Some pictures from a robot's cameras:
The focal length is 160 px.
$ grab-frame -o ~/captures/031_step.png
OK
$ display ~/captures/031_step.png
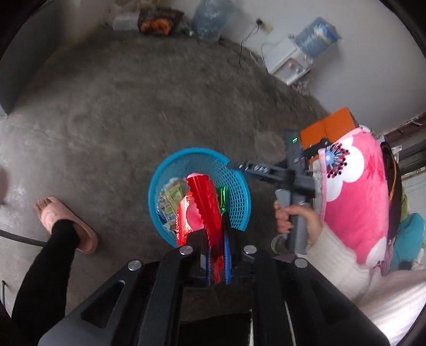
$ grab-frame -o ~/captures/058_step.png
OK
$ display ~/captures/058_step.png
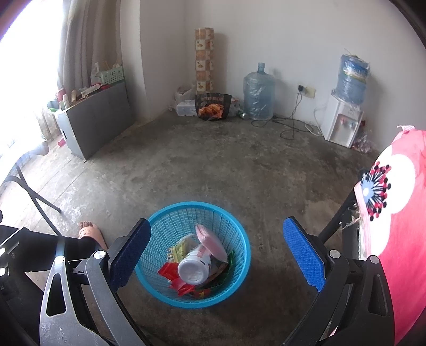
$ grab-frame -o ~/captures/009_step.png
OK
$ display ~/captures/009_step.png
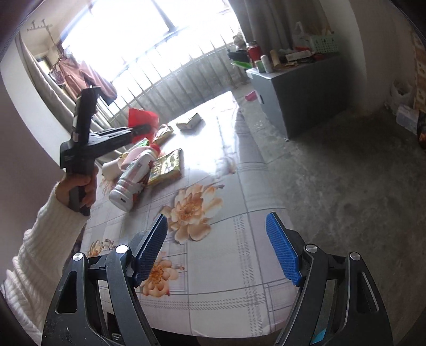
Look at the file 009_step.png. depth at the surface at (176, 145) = 44.2 cm
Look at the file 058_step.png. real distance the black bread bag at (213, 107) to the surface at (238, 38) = 74.6 cm
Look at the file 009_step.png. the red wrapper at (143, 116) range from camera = 27.8 cm
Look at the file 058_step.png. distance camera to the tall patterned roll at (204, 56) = 112.3 cm
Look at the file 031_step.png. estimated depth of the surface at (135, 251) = 47.6 cm
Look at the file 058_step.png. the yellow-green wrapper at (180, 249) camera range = 39.8 cm
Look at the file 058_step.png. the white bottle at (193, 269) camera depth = 28.7 cm
